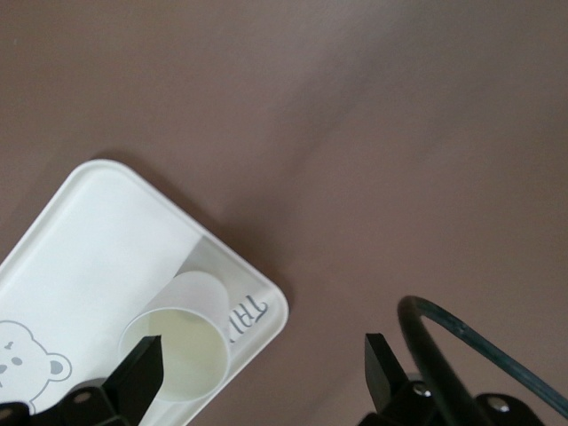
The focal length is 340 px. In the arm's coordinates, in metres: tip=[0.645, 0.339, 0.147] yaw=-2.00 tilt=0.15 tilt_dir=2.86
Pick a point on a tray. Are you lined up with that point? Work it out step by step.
Tray: pixel (109, 240)
Where the gripper would land: (268, 238)
Error right in the picture ≈ -0.137 m
Error up in the picture ≈ 0.003 m
Picture right, in the arm's axes = (cos(yaw), sin(yaw)) = (cos(-2.00), sin(-2.00)) = (-0.416, -0.909)
Picture up, in the arm's axes = (-sin(yaw), cos(yaw)) = (0.909, -0.416)
Move = error right × picture right + error up × picture up = -0.137 × (-0.416, -0.909) + 0.003 × (0.909, -0.416) = (0.060, 0.123) m
Goal = tip + move = (0.645, 0.339) + (0.060, 0.123) = (0.705, 0.462) m
Length of the move = √(0.060² + 0.123²) = 0.137 m
Lined up (within 0.02 m)? 0.137 ≥ 0.02, so no
